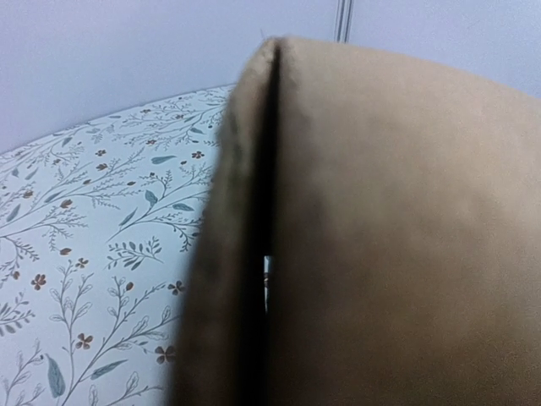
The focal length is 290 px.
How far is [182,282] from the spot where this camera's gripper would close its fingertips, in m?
0.14

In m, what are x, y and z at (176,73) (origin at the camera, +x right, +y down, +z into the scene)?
(-0.177, -0.242, 0.501)

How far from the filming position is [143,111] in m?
0.46

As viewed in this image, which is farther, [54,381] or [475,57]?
[475,57]

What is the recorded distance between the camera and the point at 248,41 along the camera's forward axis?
560 millimetres

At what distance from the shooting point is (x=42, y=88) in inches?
13.73

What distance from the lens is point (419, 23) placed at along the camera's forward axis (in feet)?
1.73

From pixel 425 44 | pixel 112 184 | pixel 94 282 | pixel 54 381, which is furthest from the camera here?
pixel 425 44

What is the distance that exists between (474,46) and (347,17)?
1.152 feet

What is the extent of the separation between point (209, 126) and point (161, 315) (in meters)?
0.30

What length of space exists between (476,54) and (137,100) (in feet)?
2.31

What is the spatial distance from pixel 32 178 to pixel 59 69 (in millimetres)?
194

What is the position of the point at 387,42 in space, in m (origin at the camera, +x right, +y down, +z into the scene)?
(0.304, -0.396, 0.618)

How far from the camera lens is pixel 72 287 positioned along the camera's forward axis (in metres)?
0.19

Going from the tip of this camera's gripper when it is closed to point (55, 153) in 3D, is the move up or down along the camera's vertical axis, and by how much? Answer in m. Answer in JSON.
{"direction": "up", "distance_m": 0.120}

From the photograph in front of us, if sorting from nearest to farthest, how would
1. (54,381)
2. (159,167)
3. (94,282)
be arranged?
(54,381) < (94,282) < (159,167)

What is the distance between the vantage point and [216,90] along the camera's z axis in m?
0.56

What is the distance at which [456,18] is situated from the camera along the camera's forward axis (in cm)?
45.4

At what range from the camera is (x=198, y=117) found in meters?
0.44

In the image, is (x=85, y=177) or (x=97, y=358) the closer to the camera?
(x=97, y=358)

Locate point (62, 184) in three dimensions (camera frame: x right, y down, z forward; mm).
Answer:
(-252, -17, 292)

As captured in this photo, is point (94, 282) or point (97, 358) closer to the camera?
point (97, 358)

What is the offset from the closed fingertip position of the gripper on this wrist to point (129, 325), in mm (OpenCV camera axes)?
(-99, 38, 84)

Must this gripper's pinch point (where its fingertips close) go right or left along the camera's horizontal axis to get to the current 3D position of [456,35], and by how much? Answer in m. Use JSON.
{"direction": "right", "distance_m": 0.416}

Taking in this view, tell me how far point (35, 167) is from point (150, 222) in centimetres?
23.8

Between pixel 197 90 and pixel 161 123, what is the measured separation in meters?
0.17

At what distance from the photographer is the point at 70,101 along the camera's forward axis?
0.40 m
